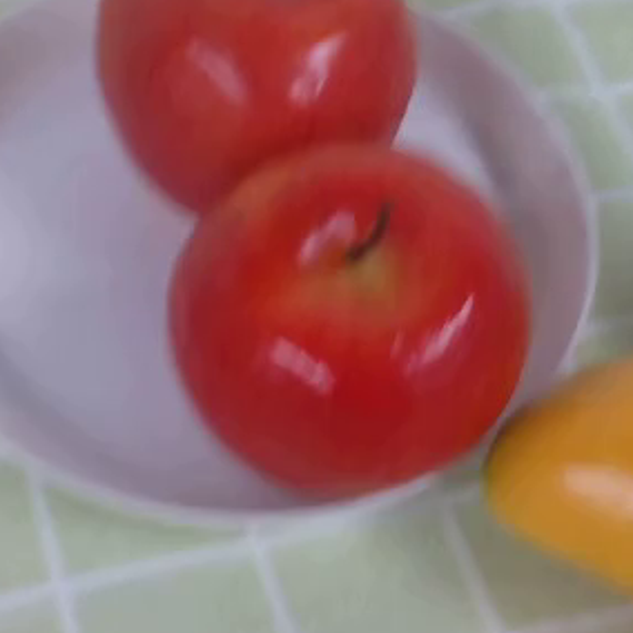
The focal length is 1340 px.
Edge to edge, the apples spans 7.6 cm.
